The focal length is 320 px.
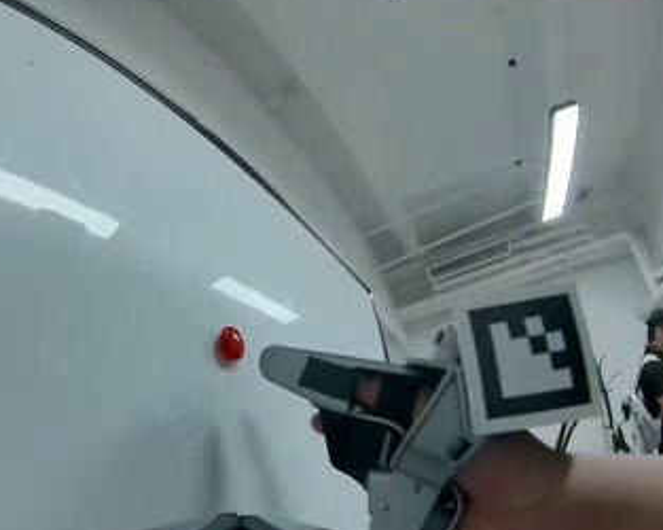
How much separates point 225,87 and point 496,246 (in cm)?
278.0

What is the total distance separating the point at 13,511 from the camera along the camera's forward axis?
6.3 cm

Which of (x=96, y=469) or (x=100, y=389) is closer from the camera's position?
(x=96, y=469)

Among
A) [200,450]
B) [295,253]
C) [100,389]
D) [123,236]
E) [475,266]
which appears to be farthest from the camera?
[475,266]

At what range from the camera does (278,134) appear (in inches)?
86.82

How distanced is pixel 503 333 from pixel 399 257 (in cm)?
362.3

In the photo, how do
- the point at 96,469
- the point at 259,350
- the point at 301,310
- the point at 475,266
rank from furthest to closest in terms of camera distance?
1. the point at 475,266
2. the point at 301,310
3. the point at 259,350
4. the point at 96,469

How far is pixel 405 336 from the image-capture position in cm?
391.6

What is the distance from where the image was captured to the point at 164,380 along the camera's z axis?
178 millimetres

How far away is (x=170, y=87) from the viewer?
1.148 meters

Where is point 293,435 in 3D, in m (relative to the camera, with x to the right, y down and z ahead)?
(-0.032, 0.168, 0.288)

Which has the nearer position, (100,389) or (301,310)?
(100,389)

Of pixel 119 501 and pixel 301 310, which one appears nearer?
pixel 119 501

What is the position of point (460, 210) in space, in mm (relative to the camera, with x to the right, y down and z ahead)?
(1283, -560, 3354)

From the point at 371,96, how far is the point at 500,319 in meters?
2.417

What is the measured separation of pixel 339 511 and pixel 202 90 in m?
1.694

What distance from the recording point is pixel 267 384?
28.4 centimetres

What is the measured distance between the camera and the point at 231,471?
0.194m

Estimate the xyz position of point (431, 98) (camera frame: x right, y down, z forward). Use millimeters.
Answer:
(736, -1193, 2364)

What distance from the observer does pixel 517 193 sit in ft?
10.808

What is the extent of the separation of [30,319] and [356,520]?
16.82 inches

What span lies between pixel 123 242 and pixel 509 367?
244mm

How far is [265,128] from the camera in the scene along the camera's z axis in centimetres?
202.3
